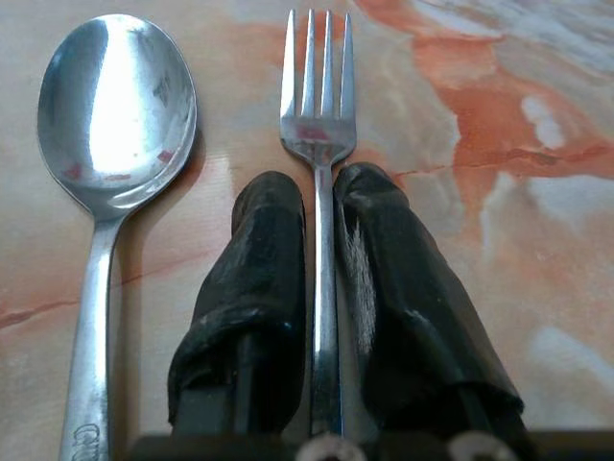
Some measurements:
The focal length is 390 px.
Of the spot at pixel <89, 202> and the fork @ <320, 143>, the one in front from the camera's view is the spot at pixel <89, 202>.
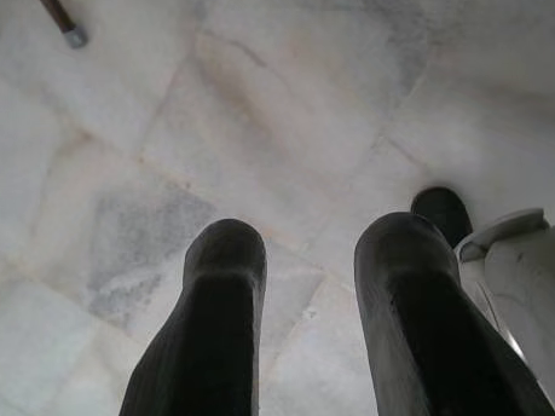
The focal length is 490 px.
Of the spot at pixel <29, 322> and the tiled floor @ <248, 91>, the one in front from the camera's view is the tiled floor @ <248, 91>.
